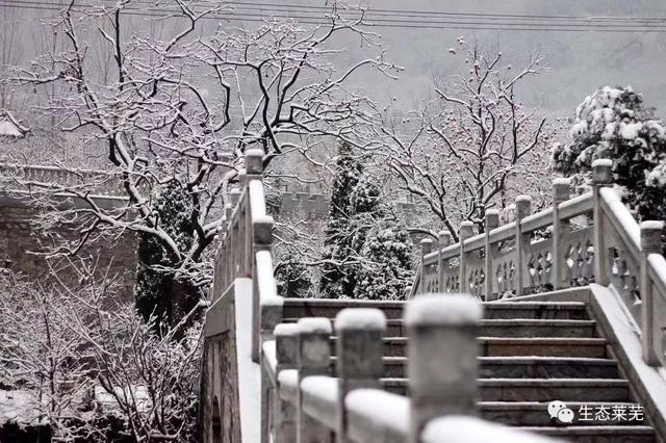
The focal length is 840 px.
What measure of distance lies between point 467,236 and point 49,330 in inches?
340

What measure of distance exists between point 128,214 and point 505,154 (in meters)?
9.64

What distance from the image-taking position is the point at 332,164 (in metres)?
21.4

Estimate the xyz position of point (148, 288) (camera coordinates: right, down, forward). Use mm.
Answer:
(-4228, 1536, 19125)

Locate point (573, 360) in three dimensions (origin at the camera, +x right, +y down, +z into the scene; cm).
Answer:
(172, 99, 598)

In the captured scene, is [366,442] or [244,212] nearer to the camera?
[366,442]

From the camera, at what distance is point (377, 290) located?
66.3 ft

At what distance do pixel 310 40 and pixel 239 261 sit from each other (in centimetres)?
1199

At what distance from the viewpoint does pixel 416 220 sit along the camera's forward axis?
1043 inches

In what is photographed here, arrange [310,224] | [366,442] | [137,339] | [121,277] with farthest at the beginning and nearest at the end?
[310,224] > [121,277] > [137,339] > [366,442]

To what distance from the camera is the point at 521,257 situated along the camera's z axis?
8273 mm

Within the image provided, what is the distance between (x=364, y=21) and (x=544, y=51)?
790 inches

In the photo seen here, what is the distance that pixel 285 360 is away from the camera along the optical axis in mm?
4074

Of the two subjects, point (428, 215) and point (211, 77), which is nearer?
point (211, 77)

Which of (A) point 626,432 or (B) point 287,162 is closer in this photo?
(A) point 626,432

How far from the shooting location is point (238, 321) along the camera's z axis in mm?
6664

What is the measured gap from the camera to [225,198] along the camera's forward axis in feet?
54.7

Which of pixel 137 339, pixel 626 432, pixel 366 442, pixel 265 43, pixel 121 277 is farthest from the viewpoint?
pixel 121 277

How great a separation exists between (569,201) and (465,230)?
10.6ft

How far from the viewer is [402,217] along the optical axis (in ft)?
72.6

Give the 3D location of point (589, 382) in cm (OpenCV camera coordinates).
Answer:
(176, 110, 572)

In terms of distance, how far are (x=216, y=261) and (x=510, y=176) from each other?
10359 mm

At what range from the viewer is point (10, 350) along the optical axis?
1622cm
